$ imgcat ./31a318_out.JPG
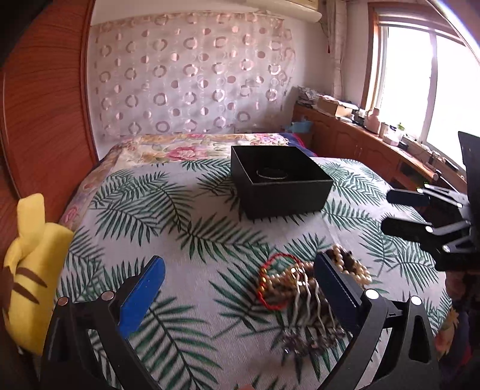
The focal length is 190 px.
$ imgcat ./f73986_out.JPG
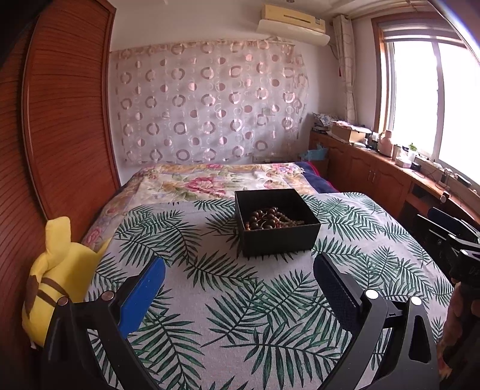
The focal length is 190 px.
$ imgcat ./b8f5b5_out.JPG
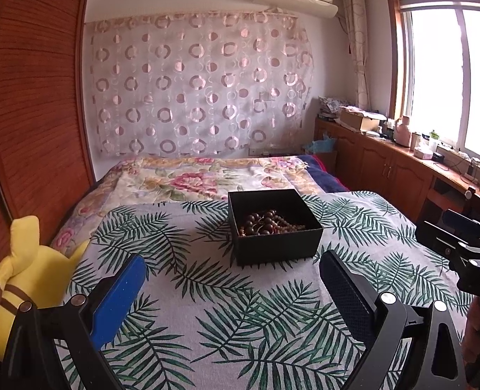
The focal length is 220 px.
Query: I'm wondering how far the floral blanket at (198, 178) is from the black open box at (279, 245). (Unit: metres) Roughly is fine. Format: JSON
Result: {"value_m": 1.03}
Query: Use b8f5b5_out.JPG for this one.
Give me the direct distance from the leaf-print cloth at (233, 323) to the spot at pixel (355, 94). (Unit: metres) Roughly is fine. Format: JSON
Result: {"value_m": 2.38}
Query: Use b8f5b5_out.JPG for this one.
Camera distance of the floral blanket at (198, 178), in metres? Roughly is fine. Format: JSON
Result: {"value_m": 1.27}
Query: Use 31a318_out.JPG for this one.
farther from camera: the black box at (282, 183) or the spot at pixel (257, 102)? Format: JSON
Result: {"value": "spot at pixel (257, 102)"}
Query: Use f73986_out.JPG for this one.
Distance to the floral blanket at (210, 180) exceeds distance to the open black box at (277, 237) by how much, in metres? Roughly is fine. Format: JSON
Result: {"value_m": 1.00}
